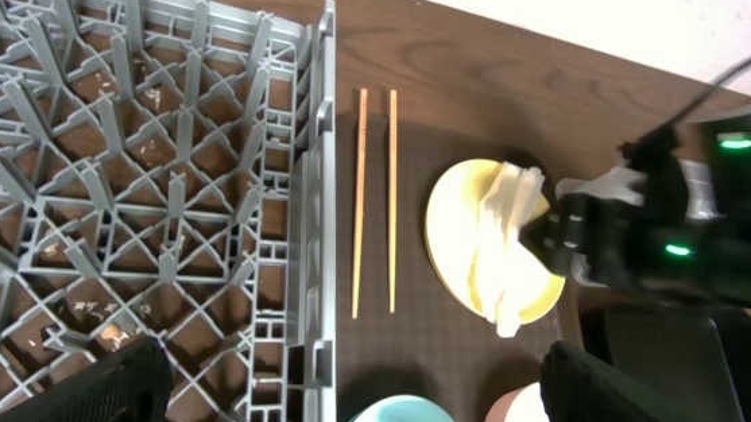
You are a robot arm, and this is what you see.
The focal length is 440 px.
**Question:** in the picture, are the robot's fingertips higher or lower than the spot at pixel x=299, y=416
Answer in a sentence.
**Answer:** In the picture, the robot's fingertips appear higher than the spot at pixel x=299, y=416.

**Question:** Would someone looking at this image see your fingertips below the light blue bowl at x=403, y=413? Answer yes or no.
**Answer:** No.

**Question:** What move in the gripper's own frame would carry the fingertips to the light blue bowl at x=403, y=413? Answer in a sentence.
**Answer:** The arm brings its fingertips to the light blue bowl by translating the gripper 0.039 metres right, 0.229 metres down and 0.170 metres forward.

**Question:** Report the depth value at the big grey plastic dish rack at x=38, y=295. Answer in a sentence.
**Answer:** The estimated depth of the big grey plastic dish rack from the camera is 0.307 metres.

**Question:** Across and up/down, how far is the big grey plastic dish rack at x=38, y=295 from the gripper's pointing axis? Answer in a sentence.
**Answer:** To center the big grey plastic dish rack at x=38, y=295 on the tool axis, the gripper moves 0.224 metres left and 0.120 metres down.

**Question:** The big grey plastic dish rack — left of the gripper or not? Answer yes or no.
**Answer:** yes

